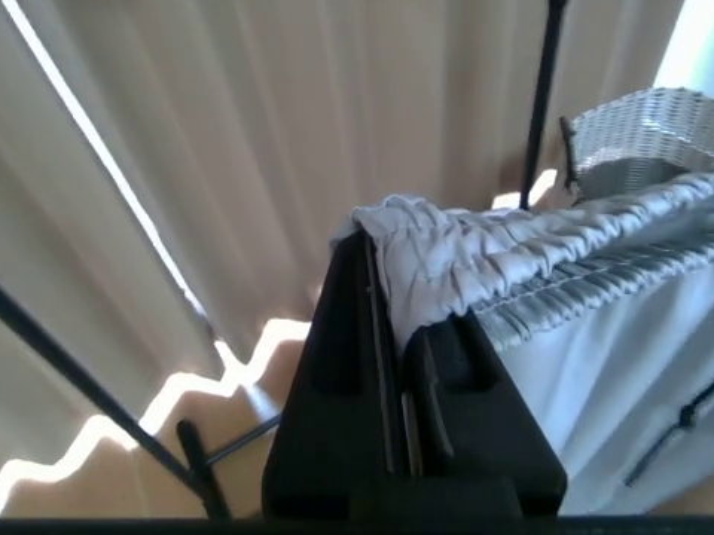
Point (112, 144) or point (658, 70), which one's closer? point (112, 144)
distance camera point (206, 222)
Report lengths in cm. about 86.9 cm
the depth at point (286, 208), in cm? about 94.5 cm
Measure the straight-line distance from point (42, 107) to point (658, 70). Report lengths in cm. about 147.0 cm
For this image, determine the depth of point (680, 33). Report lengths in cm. about 126.8 cm
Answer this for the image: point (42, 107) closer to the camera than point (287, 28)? yes
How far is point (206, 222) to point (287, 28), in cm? about 35.3 cm
